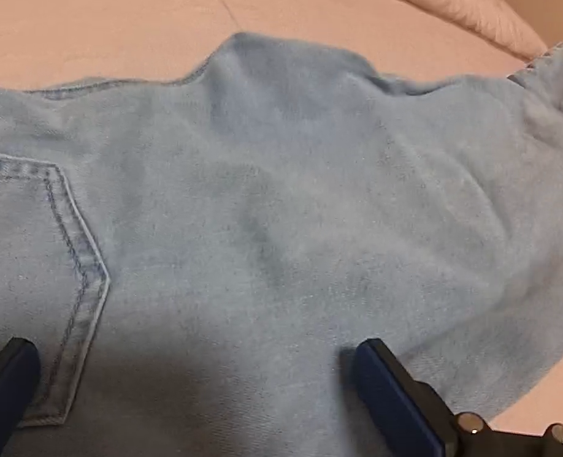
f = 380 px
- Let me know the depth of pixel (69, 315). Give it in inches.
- Roughly 3.8 in
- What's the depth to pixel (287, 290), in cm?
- Roughly 12.4 cm
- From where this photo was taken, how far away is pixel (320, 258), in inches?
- Roughly 5.2 in
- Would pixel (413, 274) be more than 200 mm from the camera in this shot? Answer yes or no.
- No
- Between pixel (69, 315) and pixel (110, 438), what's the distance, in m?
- Roughly 0.038 m
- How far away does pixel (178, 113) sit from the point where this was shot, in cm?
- Roughly 14.6 cm
